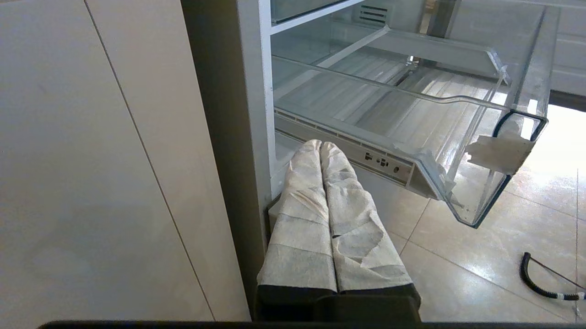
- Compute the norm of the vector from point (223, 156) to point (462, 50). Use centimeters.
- 56.0 cm
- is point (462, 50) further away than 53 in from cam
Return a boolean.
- False
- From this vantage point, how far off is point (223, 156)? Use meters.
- 0.402 m
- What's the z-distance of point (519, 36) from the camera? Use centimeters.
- 57.2 cm
